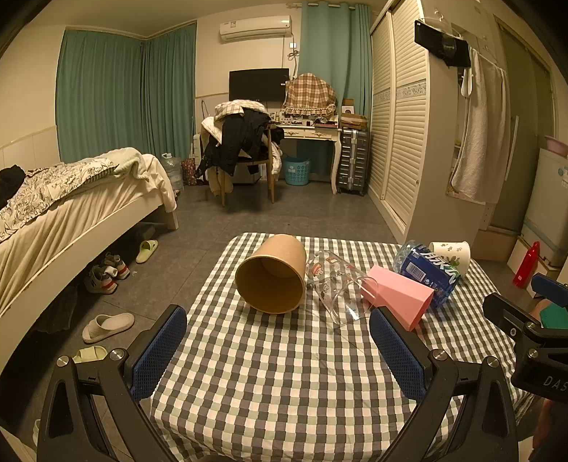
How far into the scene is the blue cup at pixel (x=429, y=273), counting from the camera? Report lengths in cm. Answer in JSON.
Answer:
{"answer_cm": 28}
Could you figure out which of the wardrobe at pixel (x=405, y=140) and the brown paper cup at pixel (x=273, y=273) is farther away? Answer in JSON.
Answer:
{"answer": "wardrobe"}
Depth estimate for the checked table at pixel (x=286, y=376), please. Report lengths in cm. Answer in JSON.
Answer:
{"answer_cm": 20}
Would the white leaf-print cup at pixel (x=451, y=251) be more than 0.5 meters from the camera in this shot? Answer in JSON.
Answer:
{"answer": false}
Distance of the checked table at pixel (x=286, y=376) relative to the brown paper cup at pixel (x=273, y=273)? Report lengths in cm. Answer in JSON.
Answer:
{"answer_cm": 17}
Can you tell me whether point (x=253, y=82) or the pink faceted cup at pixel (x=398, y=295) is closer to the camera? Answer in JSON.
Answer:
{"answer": "pink faceted cup at pixel (x=398, y=295)"}
